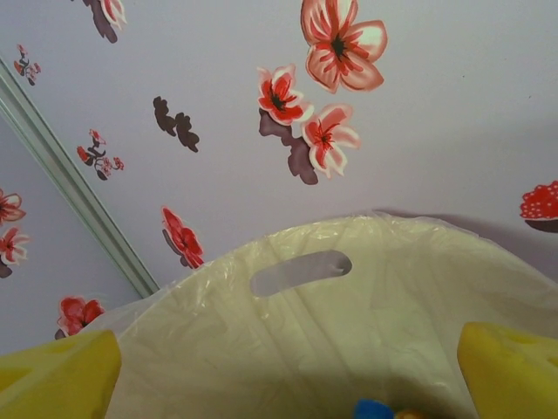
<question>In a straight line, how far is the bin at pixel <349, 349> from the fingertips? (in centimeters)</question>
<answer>24.7 cm</answer>
